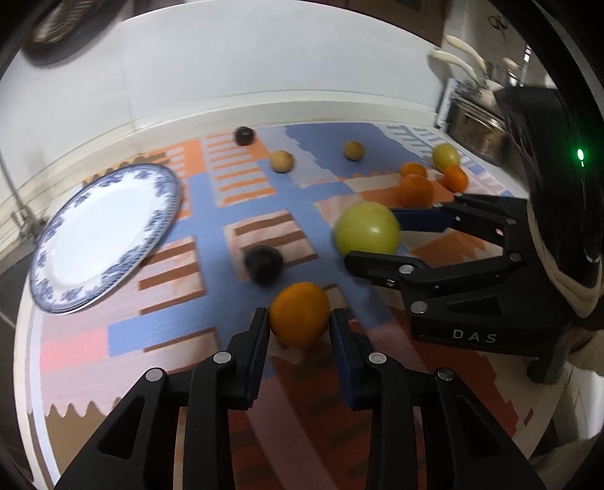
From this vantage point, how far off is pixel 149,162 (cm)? It's 25.9cm away.
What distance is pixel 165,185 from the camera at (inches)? About 8.2in from the camera.
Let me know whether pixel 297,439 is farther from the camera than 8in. No.
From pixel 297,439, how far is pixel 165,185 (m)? 0.249m
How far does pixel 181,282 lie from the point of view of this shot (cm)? Looks like 15.1cm.
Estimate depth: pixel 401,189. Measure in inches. The depth is 8.4in.
